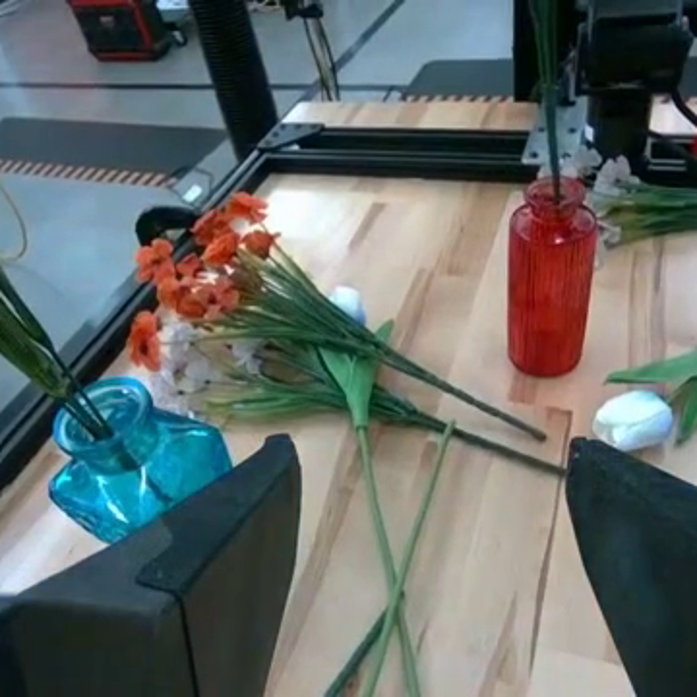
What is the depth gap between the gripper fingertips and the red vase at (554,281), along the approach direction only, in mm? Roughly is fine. 279mm
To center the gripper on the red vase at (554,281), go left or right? right
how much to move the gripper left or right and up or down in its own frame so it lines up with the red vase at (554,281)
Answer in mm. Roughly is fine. 96mm right, 34mm down
